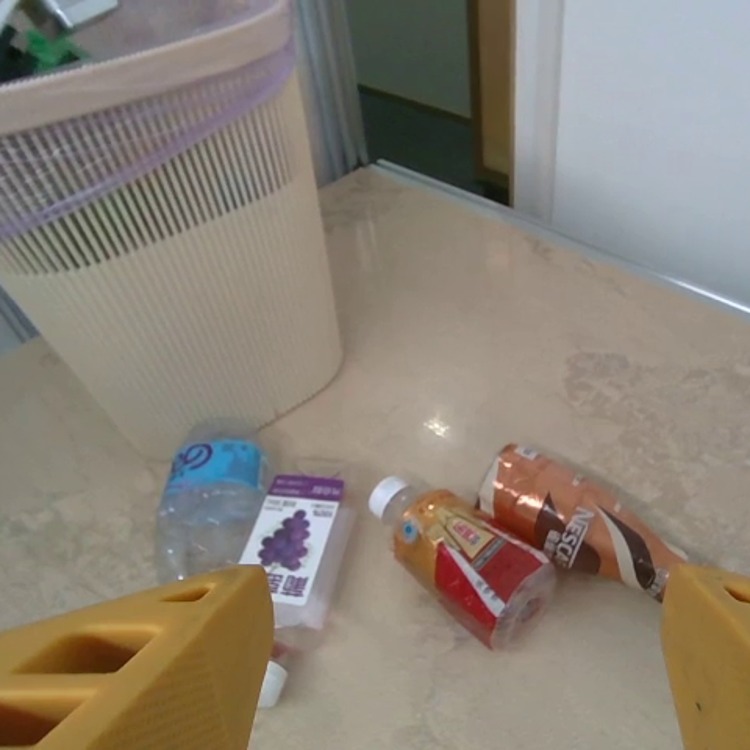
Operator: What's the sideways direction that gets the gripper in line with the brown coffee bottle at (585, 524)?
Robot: right
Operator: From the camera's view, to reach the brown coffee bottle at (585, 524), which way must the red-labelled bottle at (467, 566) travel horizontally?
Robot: right
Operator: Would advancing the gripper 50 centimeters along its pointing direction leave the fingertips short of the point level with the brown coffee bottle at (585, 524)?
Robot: no
